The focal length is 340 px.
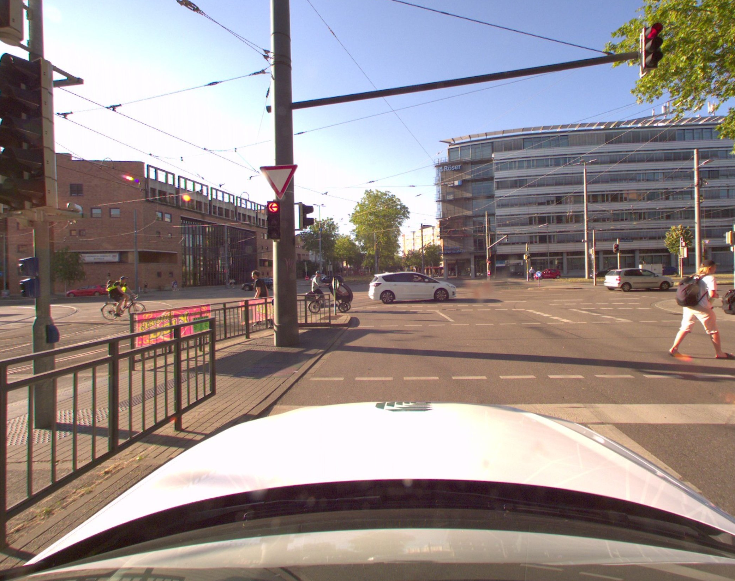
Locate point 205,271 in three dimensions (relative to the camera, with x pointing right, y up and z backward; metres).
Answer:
(-30.05, 3.74, -67.61)

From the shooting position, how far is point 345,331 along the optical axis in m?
9.64

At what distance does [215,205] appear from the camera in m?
73.0

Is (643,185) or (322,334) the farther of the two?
(643,185)

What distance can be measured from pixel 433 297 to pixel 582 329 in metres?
9.77

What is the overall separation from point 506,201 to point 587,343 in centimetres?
5623

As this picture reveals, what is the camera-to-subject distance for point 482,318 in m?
11.3

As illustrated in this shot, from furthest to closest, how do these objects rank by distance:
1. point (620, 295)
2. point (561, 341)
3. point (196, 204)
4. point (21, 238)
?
point (196, 204) > point (21, 238) > point (620, 295) > point (561, 341)

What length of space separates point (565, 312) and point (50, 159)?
13.5 metres

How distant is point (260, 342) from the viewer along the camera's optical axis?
832cm

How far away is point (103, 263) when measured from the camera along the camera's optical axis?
65.3 m

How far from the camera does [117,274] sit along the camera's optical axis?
56.5 m

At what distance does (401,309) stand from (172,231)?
196 ft

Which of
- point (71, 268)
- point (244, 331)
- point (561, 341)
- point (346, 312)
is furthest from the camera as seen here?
point (71, 268)

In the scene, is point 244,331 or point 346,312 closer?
point 244,331

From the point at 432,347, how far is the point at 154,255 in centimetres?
6749

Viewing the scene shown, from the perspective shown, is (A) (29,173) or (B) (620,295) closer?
(A) (29,173)

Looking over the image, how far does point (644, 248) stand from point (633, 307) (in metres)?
55.4

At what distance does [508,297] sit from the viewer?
18.4 metres

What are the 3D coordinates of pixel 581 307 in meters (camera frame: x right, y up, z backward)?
(8.90, -0.69, -13.47)

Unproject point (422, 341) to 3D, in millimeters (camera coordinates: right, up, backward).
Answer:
(1283, -1133, -7799)

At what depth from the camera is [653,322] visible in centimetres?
905

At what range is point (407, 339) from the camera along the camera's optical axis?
801cm
